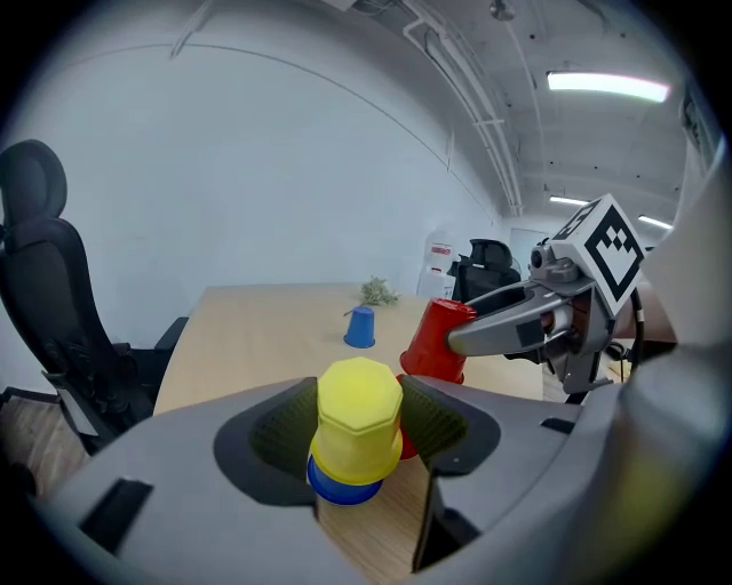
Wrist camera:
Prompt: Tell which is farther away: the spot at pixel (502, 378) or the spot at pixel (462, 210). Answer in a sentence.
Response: My answer is the spot at pixel (462, 210).

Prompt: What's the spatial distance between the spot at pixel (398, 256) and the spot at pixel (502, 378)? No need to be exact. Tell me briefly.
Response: Around 1.3 meters, point to point.

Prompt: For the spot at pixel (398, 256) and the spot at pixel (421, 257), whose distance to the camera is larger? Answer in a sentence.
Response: The spot at pixel (421, 257) is the farther one.

